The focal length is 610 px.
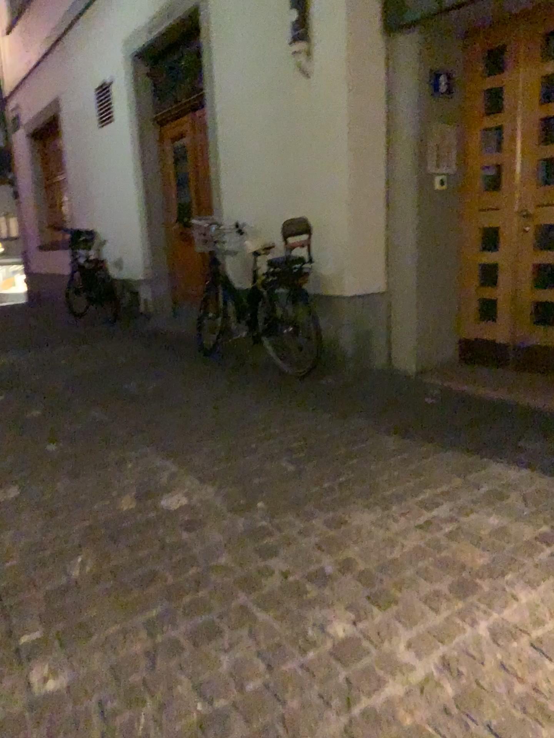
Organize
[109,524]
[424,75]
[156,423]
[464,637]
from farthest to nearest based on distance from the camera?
1. [424,75]
2. [156,423]
3. [109,524]
4. [464,637]

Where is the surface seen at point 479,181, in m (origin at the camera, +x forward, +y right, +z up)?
(3.96, 1.32, 1.17)

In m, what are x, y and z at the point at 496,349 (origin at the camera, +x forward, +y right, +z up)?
(4.03, 1.46, 0.08)

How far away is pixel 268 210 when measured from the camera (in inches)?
183

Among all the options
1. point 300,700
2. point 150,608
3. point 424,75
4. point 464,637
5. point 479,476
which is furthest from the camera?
point 424,75

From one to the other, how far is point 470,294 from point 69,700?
344 cm

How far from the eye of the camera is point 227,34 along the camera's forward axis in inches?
189

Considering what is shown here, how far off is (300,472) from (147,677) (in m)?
1.27

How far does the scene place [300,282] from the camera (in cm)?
430

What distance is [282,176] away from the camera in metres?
4.44

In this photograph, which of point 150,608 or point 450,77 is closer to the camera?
point 150,608

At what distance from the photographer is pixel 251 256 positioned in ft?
15.2

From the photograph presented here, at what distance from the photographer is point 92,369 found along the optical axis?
465 cm

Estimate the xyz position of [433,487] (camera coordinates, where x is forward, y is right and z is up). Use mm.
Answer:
(2520, 651, -524)

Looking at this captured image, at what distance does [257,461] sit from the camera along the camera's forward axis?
2.88 meters

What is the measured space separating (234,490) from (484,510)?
101cm

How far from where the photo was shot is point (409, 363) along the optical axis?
161 inches

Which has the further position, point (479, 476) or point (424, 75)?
point (424, 75)

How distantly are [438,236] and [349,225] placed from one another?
2.01 ft

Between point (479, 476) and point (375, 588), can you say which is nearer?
point (375, 588)

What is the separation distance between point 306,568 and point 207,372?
2.50 metres

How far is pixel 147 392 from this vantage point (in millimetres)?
4004

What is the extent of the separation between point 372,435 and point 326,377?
3.23ft
